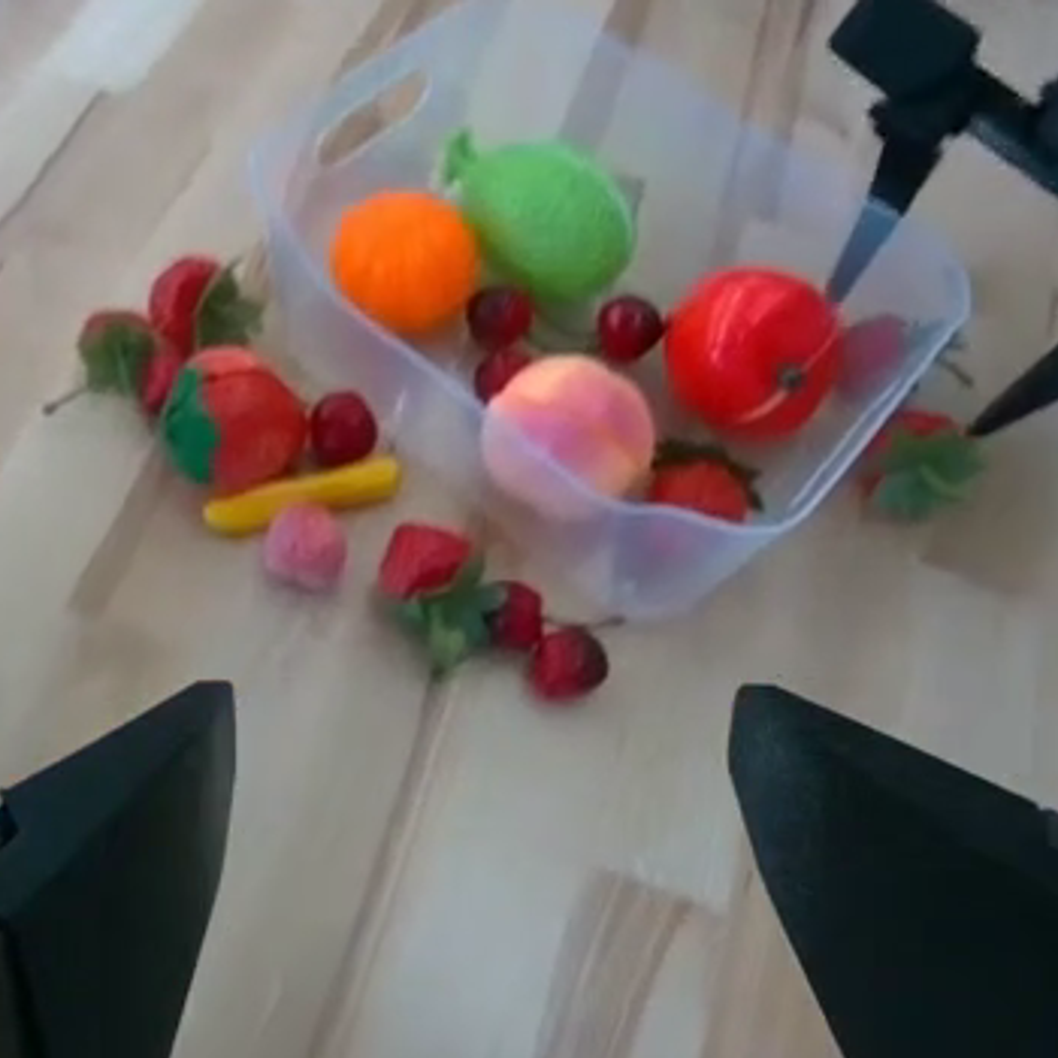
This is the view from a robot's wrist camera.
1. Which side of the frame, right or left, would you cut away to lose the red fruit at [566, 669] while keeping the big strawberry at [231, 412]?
Right.
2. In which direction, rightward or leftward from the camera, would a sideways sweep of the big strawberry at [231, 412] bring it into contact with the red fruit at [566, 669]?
Rightward.
